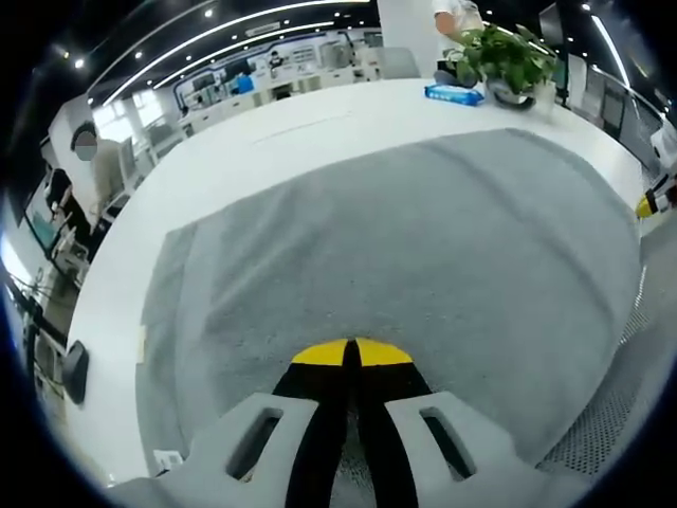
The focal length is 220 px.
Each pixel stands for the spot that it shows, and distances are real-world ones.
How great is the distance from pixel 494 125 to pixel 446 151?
0.231 metres

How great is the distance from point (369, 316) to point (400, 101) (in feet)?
1.945

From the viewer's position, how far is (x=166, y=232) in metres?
0.248

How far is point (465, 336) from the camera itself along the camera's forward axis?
0.114m

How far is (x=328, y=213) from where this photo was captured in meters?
0.208

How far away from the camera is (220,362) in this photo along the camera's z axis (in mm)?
122

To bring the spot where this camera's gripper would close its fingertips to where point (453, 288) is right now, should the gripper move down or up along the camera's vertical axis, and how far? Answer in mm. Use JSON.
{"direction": "up", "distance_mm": 23}

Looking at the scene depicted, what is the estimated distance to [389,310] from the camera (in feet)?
0.443

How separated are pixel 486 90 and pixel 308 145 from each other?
0.637 metres

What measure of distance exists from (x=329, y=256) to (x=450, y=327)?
0.332 ft

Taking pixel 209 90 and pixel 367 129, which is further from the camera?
pixel 209 90

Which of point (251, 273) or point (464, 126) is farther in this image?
point (464, 126)

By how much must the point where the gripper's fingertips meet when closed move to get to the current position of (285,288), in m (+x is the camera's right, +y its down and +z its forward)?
(-0.043, -0.020, 0.034)

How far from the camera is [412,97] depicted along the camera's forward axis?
0.531m

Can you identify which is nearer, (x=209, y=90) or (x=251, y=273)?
(x=251, y=273)

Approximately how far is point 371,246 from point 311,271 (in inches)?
1.97

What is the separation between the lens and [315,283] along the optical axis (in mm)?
157

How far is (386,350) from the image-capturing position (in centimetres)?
9.0

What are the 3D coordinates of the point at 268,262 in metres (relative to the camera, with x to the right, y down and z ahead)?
(-0.065, 0.013, 0.177)

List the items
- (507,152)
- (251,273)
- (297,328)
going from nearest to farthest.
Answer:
1. (297,328)
2. (251,273)
3. (507,152)

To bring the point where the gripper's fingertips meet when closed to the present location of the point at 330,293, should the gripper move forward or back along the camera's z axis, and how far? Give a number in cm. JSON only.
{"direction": "forward", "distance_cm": 2.5}

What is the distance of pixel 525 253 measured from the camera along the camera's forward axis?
142 millimetres

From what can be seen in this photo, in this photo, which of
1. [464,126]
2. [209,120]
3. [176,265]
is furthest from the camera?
[209,120]

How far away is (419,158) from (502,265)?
0.177 meters

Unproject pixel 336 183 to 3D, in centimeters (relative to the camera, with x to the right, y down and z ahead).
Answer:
(-1.1, -7.0, 24.2)

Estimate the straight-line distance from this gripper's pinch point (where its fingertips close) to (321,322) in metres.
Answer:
0.019

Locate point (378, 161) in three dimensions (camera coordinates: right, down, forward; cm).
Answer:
(3.9, -10.8, 26.6)
